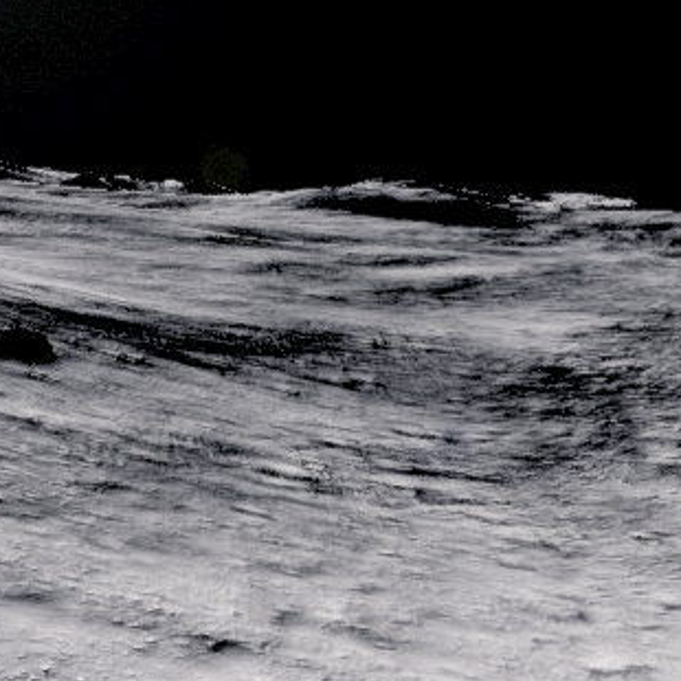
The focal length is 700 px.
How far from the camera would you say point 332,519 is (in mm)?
15439

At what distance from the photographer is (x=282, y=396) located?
27.5 meters

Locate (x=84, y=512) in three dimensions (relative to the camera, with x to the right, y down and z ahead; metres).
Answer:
(-4.18, 2.78, 11.57)

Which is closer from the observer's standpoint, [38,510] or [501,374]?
[38,510]

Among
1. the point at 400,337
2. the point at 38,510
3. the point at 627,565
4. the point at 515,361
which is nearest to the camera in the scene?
the point at 38,510

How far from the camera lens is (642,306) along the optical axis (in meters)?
65.5

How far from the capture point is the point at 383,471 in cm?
2104

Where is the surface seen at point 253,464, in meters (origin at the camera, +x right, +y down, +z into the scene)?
(-2.25, 3.14, 18.23)

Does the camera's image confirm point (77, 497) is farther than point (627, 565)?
No

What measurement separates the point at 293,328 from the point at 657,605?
29070 mm

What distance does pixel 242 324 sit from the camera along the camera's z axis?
39.7 meters

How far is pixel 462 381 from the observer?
117 feet

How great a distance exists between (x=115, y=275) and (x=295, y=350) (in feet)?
70.1

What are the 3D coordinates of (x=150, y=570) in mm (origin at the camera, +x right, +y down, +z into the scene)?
(-2670, 3181, 10010)

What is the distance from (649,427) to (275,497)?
71.7 ft

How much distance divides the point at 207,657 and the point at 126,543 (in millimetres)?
3315

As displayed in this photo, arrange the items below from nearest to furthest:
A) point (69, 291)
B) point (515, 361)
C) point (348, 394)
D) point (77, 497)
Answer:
1. point (77, 497)
2. point (348, 394)
3. point (69, 291)
4. point (515, 361)

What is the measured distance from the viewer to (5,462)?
42.4 ft

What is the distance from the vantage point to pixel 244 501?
1485 cm

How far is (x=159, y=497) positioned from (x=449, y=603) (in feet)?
18.4

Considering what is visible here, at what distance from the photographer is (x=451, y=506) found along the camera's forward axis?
62.5ft

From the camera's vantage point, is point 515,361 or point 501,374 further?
point 515,361

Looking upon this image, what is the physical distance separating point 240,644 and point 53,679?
2428 millimetres
